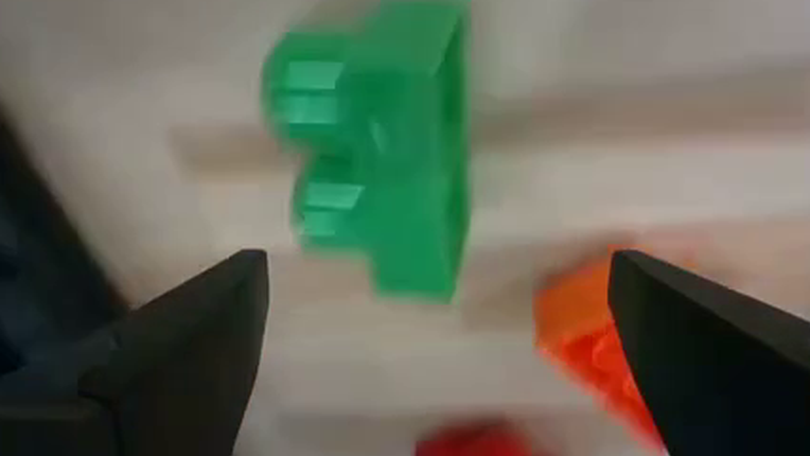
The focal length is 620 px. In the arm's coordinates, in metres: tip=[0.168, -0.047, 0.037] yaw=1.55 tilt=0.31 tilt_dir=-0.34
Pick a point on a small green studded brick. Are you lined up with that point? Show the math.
Small green studded brick: at (379, 144)
Going straight down, the gripper lands at: (445, 213)
Error right in the image ≈ -0.013 m
Error up in the image ≈ 0.015 m
Image right, in the arm's axes = (cos(yaw), sin(yaw)) = (cos(1.55), sin(1.55)) = (0.021, 1.000)
Image up, in the arm's axes = (-sin(yaw), cos(yaw)) = (-1.000, 0.021)
Move = error right * image right + error up * image up = -0.013 * (0.021, 1.000) + 0.015 * (-1.000, 0.021) = (-0.015, -0.013) m
Target = tip + move = (0.168, -0.047) + (-0.015, -0.013) = (0.153, -0.060) m
Distance to move = sqrt((-0.015)^2 + (-0.013)^2) = 0.01985 m
Lined up (within 0.02 m)? 0.01985 < 0.02, so yes
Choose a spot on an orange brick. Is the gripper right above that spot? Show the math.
Orange brick: at (591, 335)
Going straight down, the gripper lands at: (445, 213)
Error right in the image ≈ 0.041 m
Error up in the image ≈ -0.051 m
Image right, in the arm's axes = (cos(yaw), sin(yaw)) = (cos(1.55), sin(1.55)) = (0.021, 1.000)
Image up, in the arm's axes = (-sin(yaw), cos(yaw)) = (-1.000, 0.021)
Move = error right * image right + error up * image up = 0.041 * (0.021, 1.000) + (-0.051) * (-1.000, 0.021) = (0.052, 0.040) m
Target = tip + move = (0.168, -0.047) + (0.052, 0.040) = (0.220, -0.007) m
Distance to move = sqrt(0.052^2 + 0.040^2) = 0.066 m
Lined up (within 0.02 m)? 0.066 >= 0.02, so no
